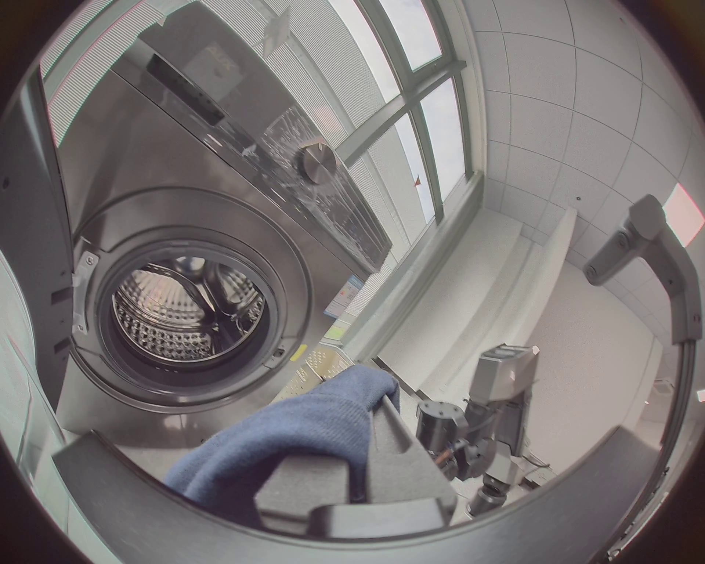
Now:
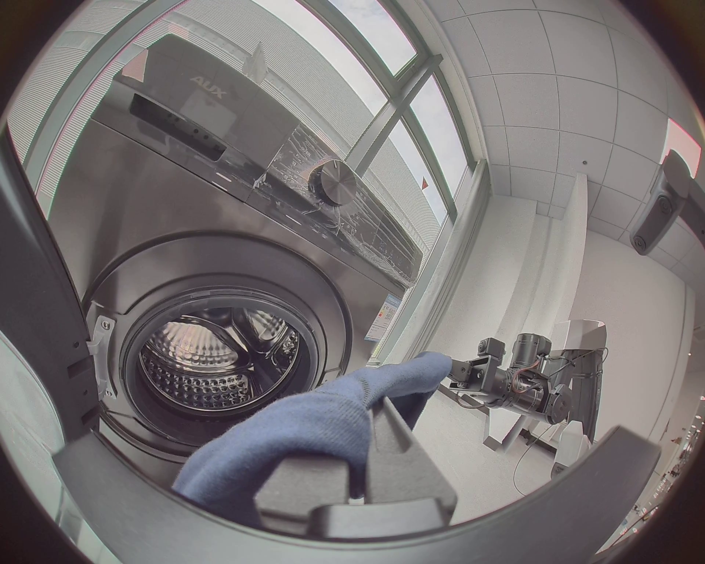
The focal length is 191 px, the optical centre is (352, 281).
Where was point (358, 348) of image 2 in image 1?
[316, 320]
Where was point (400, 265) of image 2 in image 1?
[367, 250]
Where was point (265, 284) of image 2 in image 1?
[238, 244]
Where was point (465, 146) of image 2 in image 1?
[467, 154]
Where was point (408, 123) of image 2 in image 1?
[415, 119]
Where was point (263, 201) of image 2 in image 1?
[250, 170]
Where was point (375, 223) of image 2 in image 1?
[349, 207]
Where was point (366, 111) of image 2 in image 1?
[379, 96]
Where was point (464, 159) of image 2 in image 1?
[463, 167]
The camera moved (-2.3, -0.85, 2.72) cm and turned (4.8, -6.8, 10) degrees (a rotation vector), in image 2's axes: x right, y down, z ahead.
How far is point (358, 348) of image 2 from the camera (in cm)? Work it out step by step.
Match in image 1: (316, 320)
Lens distortion: small
With the camera's turn undone = (316, 320) rotated by (-4.8, 6.8, -10) degrees = (347, 340)
Disparity in x = 347 − 358 = -11 px
Pixels from centre = 347 − 352 = -5 px
Depth = (focal length × move right − pixels from centre × move ahead) ÷ disparity = (191 × (-2.3) − (-5) × 2.72) ÷ (-11) = (-439.3 − (-13.6)) ÷ (-11) = -425.7 ÷ (-11) = 38.7 cm
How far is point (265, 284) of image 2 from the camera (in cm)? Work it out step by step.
Match in image 1: (238, 244)
Lens distortion: too large to triangulate
Estimated depth ≈ 23.2 cm
